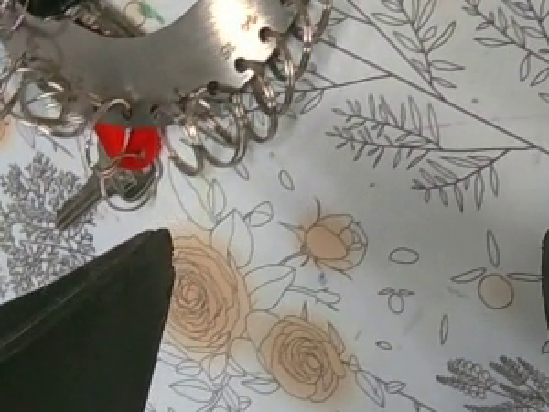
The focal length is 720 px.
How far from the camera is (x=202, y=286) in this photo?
0.755 feet

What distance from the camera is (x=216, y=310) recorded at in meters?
0.23

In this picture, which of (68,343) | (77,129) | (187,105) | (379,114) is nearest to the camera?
(68,343)

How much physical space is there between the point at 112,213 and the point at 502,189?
0.427ft

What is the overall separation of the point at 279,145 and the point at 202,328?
0.07 m

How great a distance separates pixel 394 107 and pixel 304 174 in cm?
3.4

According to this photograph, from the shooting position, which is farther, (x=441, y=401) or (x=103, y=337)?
(x=441, y=401)

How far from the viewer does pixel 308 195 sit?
20.0 centimetres

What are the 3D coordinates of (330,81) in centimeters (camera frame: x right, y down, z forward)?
(1.5, -3.3, 18.8)

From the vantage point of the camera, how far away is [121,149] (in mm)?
227

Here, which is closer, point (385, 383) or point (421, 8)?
point (421, 8)

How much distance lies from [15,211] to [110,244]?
4.6cm

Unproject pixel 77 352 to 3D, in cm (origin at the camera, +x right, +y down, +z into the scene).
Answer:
(-2.7, 2.0, 10.6)

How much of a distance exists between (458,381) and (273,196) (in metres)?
0.07

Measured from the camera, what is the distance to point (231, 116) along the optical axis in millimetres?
208

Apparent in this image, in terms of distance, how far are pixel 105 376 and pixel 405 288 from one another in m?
0.10

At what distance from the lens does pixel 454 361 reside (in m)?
0.19

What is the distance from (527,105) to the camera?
0.16m

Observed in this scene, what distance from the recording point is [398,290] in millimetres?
192

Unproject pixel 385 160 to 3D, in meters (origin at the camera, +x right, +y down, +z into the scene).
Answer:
(0.029, -0.012, 0.185)

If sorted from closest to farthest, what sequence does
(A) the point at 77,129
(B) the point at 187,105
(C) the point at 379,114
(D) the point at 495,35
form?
(D) the point at 495,35
(C) the point at 379,114
(B) the point at 187,105
(A) the point at 77,129

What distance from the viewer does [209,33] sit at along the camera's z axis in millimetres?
201
